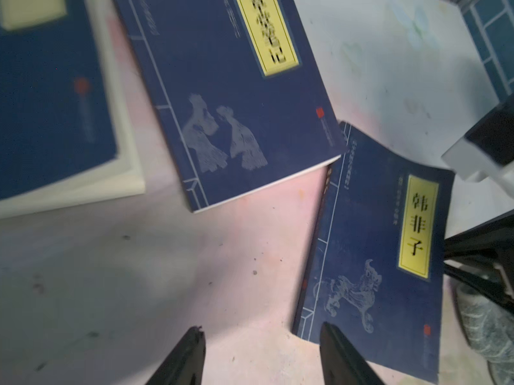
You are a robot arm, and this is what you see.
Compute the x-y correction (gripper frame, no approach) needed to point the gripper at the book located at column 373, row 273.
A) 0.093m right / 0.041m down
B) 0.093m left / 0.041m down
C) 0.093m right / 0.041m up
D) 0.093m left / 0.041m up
A

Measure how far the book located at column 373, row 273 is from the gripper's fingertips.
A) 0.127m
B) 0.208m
A

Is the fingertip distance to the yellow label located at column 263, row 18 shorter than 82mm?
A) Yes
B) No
B

